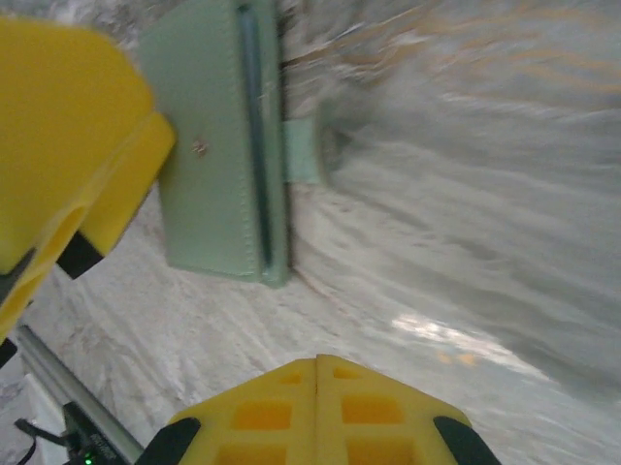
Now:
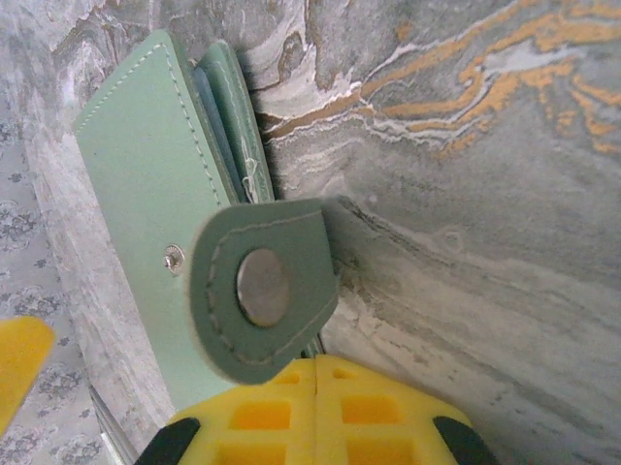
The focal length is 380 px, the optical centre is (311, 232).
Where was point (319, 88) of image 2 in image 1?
[332, 33]
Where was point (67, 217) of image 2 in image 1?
hidden
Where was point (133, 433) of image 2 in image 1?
[77, 358]
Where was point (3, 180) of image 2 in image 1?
out of view
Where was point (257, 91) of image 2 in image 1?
[285, 31]
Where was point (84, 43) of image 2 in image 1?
out of view
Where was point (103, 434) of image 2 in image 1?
[28, 375]
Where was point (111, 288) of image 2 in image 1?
hidden
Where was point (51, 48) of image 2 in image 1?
out of view
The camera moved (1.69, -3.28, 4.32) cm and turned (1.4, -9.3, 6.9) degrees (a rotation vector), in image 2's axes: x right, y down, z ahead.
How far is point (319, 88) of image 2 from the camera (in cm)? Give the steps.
In image 1: (332, 33)
Lens distortion: small
With the camera's turn undone = (332, 33) rotated by (-1.4, 9.3, -6.9) degrees = (370, 37)
Shift in x = 370 - 319 = 51 px
Pixels from centre = 370 - 311 = 59 px
Depth = (focal length * move right - pixels from centre * move ahead) / shift = (380 * 1.69 - 59 * 4.32) / 51 = (642.2 - 254.88) / 51 = 387.32 / 51 = 7.6 cm
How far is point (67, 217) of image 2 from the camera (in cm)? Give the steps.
In image 1: hidden, so can't triangulate
Depth by eye ≈ 32.9 cm
